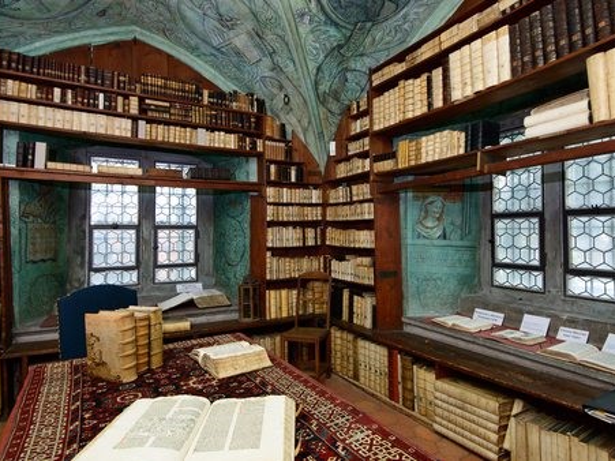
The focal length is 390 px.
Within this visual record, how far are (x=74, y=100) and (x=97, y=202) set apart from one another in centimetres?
154

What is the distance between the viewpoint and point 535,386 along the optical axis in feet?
8.53

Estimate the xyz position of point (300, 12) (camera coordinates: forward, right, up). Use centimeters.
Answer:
(413, -6, 229)

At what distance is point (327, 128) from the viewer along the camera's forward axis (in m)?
5.22

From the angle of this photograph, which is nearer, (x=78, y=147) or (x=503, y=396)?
(x=503, y=396)

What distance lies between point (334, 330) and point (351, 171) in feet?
6.63

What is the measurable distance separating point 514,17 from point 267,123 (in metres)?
3.30

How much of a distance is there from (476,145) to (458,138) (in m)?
0.19

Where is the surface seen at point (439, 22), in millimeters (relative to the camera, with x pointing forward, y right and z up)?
(3805, 1313, 2053)

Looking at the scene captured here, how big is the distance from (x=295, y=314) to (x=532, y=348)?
2840 mm

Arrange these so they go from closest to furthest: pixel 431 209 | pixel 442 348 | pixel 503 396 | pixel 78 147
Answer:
pixel 503 396
pixel 442 348
pixel 431 209
pixel 78 147

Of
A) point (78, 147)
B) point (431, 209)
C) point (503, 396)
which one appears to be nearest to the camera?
point (503, 396)

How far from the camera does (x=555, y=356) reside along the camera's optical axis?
2787mm

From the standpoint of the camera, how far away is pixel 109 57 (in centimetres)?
490

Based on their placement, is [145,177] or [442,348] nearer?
[442,348]

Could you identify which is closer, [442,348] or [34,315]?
[442,348]

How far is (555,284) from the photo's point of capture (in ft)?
11.3

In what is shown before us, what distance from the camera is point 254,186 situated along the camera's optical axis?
505 cm

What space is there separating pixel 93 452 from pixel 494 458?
2.80 meters

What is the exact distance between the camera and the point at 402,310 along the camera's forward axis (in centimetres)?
431

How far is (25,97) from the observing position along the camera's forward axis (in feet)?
12.9

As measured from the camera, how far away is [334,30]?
422 centimetres

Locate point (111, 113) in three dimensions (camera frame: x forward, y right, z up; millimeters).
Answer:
(4295, -2095, 1251)
